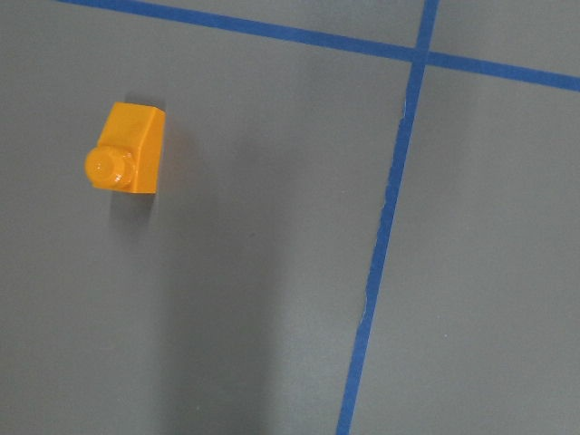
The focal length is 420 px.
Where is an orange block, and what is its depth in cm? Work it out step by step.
Pixel: (123, 162)
Edges: (97, 144), (160, 151)
Size in pixels = √((160 - 97)² + (151 - 144)²) = 63 px
True size ≈ 4.4 cm
Depth = focal length × true size / size in pixels = 420 × 4.4 / 63 = 29.3 cm
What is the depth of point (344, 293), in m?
0.320
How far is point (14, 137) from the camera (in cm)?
32.7
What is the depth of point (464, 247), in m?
0.314
